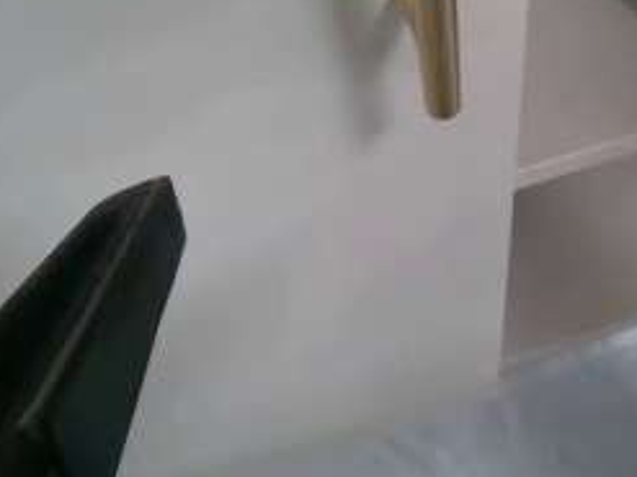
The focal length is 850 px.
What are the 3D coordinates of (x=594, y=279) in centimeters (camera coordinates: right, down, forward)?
(22.1, 3.3, 65.1)

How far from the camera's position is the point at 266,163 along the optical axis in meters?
0.301

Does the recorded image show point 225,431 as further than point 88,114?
Yes

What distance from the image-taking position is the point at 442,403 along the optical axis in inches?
25.35

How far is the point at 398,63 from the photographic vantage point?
0.272 metres

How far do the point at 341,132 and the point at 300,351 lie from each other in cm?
19.8

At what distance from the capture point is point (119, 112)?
0.257m

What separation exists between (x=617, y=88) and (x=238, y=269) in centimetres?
20.8

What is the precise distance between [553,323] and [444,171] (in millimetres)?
342

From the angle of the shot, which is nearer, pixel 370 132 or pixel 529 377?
pixel 370 132

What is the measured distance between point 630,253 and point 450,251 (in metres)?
0.310

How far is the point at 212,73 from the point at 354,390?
341 mm

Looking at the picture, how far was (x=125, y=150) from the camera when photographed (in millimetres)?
273

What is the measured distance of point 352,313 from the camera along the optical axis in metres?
0.441

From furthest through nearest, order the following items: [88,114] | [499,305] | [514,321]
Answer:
[514,321] → [499,305] → [88,114]

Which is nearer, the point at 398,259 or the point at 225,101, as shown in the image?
the point at 225,101

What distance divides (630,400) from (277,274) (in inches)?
18.71

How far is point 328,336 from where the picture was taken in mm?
456

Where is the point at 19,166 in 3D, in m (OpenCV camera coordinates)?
(-0.089, -0.022, 0.266)

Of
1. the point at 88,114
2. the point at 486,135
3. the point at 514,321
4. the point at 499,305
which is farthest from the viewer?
the point at 514,321

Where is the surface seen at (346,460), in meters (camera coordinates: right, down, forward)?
(0.026, 0.194, 0.736)

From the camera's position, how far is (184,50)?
241 mm

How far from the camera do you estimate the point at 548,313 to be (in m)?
0.645
